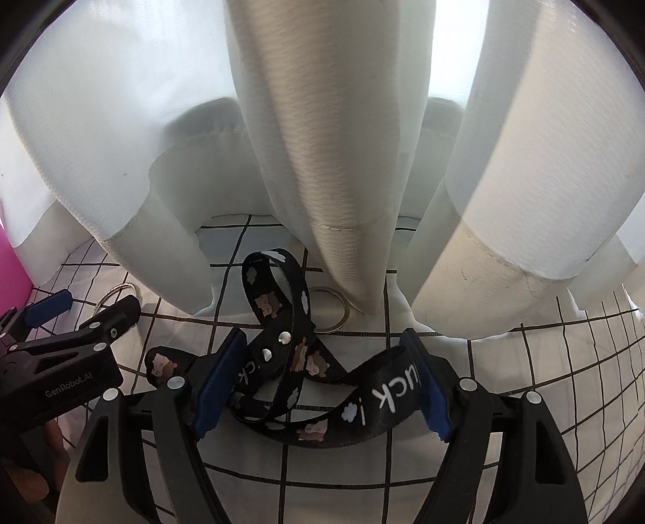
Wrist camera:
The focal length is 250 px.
Give me the depth of the spot at [224, 98]. (Unit: centimetres) Answer: 9 centimeters
Work out how far the spot at [134, 387] is from the camera's viewpoint. (Unit: centimetres) Answer: 9 centimeters
Need to know the nearer one: the spot at [472, 437] or the spot at [223, 356]. Answer: The spot at [472, 437]
